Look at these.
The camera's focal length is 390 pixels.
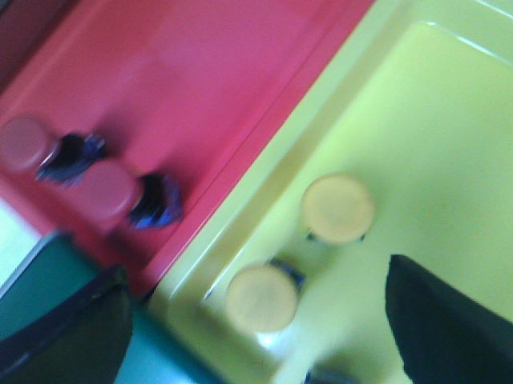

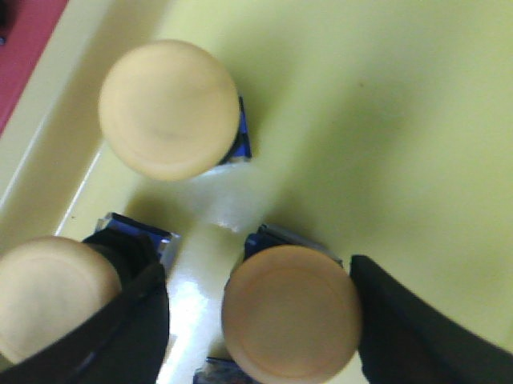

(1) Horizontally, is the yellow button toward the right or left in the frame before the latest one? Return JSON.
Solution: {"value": "right"}
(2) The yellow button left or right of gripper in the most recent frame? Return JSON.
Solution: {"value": "left"}
